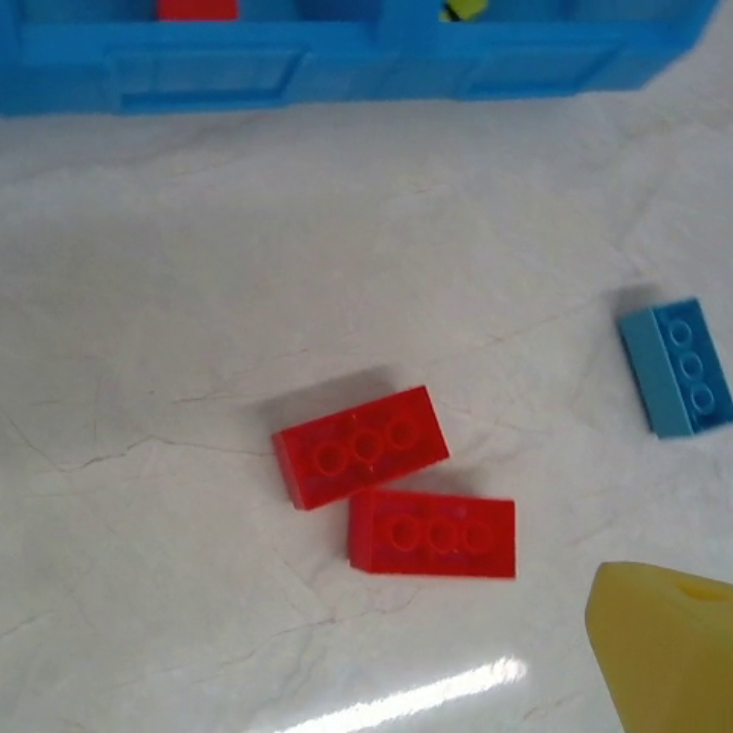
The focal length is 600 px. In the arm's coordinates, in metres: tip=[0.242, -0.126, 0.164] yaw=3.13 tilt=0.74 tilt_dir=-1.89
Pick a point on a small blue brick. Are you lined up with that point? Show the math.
Small blue brick: at (683, 388)
Where the gripper would land, going straight down: (183, 550)
Gap right in the image ~ 0.232 m
Gap up in the image ~ 0.070 m
Image right, in the arm's axes = (cos(yaw), sin(yaw)) = (cos(3.13), sin(3.13)) = (-1.000, 0.012)
Image up, in the arm's axes = (-sin(yaw), cos(yaw)) = (-0.012, -1.000)
Move = gap right * image right + gap up * image up = 0.232 * (-1.000, 0.012) + 0.070 * (-0.012, -1.000) = (-0.233, -0.067) m
Target = tip + move = (0.242, -0.126) + (-0.233, -0.067) = (0.009, -0.193) m
Length of the move = sqrt((-0.233)**2 + (-0.067)**2) = 0.242 m
Lined up (within 0.02 m)? 0.242 >= 0.02, so no
